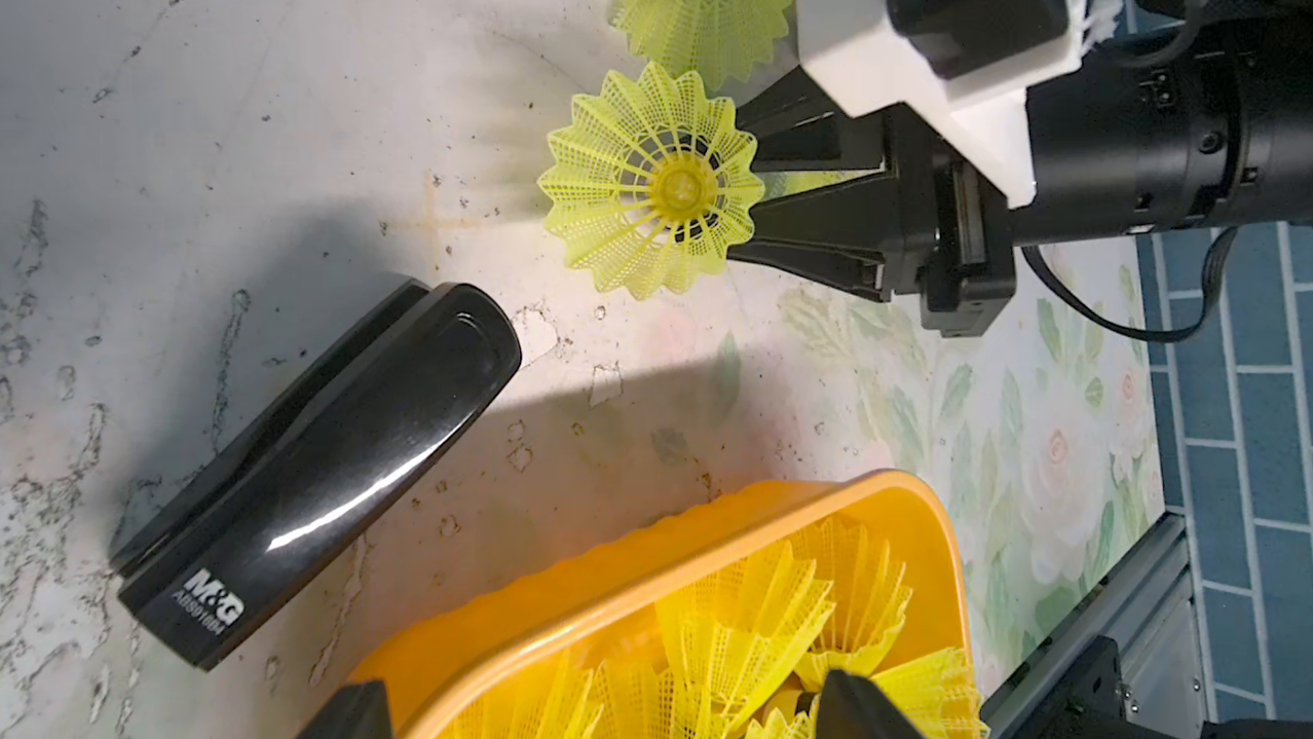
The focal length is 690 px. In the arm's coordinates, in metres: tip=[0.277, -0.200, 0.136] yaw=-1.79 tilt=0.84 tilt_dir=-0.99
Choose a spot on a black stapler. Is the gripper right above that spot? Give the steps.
Black stapler: pixel (323, 462)
Going straight down, the gripper lands at: (330, 523)
Error right in the picture ≈ -0.014 m
Error up in the picture ≈ 0.020 m
Picture right, in the arm's axes = (cos(yaw), sin(yaw)) = (cos(-1.79), sin(-1.79)) = (-0.217, -0.976)
Picture up, in the arm's axes = (-sin(yaw), cos(yaw)) = (0.976, -0.217)
Move = error right × picture right + error up × picture up = -0.014 × (-0.217, -0.976) + 0.020 × (0.976, -0.217) = (0.023, 0.009) m
Target = tip + move = (0.277, -0.200) + (0.023, 0.009) = (0.300, -0.191) m
Distance to move = √(0.023² + 0.009²) = 0.025 m
Lined up (within 0.02 m)? 0.025 ≥ 0.02, so no
